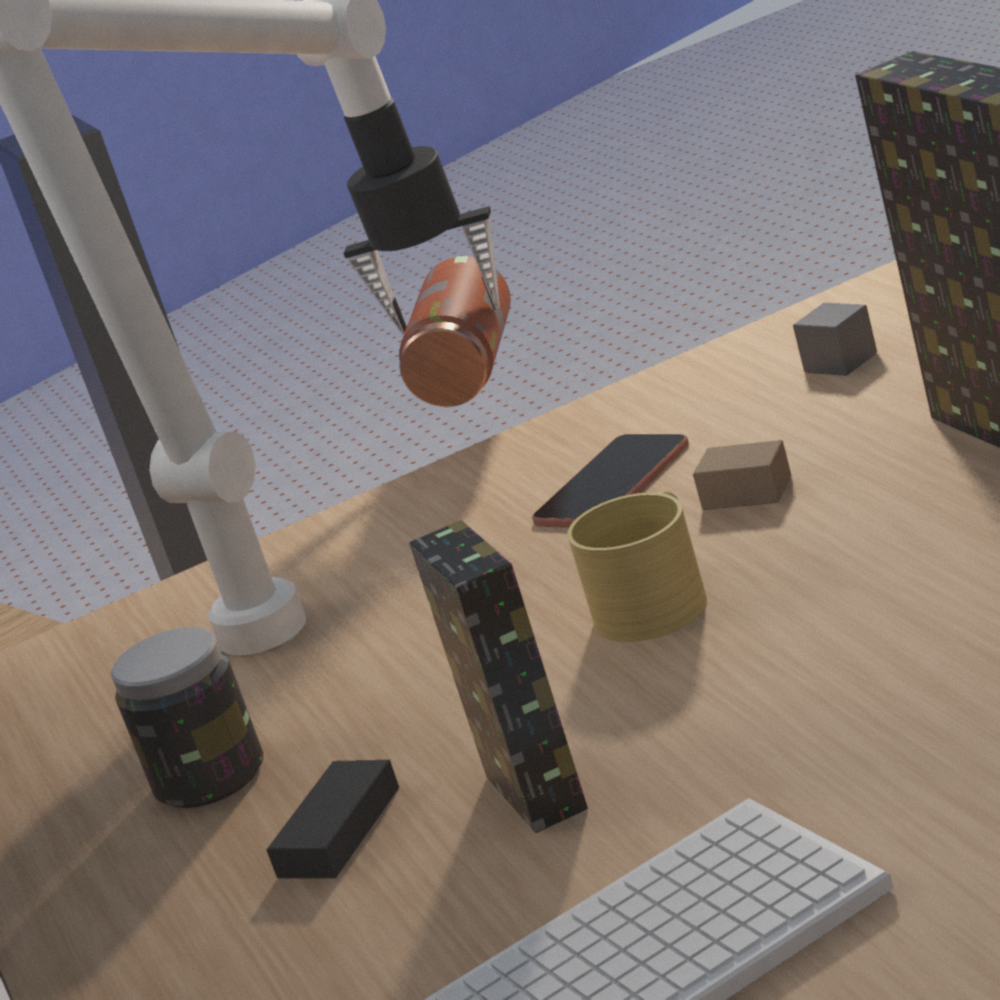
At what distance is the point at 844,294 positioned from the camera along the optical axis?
2132 mm

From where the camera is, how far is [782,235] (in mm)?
5046

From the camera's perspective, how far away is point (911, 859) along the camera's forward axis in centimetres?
131.2

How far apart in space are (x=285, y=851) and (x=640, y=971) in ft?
0.989

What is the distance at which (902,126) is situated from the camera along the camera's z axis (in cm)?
168.9

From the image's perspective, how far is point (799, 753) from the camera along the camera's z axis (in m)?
1.446

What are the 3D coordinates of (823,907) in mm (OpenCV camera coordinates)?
(178, 225, 1271)

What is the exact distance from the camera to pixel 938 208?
5.543 ft

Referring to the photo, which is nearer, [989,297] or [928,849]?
[928,849]

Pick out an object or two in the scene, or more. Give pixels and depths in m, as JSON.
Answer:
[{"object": "jar", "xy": [453, 334], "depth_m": 1.956}, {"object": "mug", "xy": [639, 572], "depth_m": 1.614}]

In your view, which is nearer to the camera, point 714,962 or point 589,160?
point 714,962

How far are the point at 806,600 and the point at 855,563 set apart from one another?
55mm

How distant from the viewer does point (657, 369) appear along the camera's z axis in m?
2.094

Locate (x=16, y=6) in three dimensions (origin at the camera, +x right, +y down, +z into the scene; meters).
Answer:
(-0.327, -0.334, 1.561)

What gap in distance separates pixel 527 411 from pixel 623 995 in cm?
332.0

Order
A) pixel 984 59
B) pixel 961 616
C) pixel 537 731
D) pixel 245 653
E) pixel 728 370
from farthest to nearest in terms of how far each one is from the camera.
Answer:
pixel 984 59, pixel 728 370, pixel 245 653, pixel 961 616, pixel 537 731

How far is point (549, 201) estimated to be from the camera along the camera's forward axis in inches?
226.71

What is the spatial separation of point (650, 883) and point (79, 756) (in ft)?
1.828
